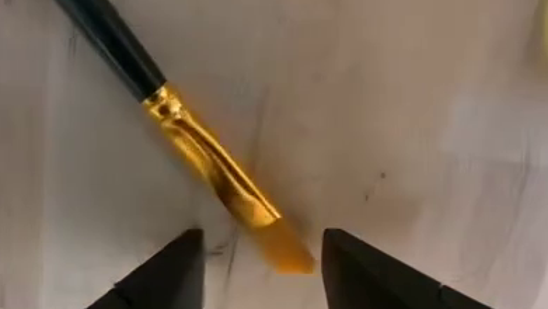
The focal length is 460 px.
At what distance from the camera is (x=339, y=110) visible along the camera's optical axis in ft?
0.343

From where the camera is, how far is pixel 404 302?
0.237 feet

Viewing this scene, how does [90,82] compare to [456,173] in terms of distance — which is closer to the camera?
[90,82]

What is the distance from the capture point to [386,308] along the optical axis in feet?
0.253

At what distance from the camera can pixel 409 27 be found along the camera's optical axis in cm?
10.3

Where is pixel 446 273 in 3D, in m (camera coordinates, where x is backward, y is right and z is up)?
(-0.124, 0.045, -0.031)

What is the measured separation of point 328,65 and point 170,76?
3.4cm

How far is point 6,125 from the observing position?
0.291 feet

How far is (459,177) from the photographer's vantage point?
4.58 inches

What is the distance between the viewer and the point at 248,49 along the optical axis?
96 millimetres

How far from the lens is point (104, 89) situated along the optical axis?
9.1cm

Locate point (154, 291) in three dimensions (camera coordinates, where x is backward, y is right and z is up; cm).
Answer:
(-7.1, -1.9, -2.2)

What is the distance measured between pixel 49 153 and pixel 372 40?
0.239 feet

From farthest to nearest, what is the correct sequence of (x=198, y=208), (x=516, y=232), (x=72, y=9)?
(x=516, y=232)
(x=198, y=208)
(x=72, y=9)

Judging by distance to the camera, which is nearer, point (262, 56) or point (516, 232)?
point (262, 56)

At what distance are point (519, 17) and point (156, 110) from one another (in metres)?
0.083

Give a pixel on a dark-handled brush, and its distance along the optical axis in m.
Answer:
[84, 10], 0.083 m
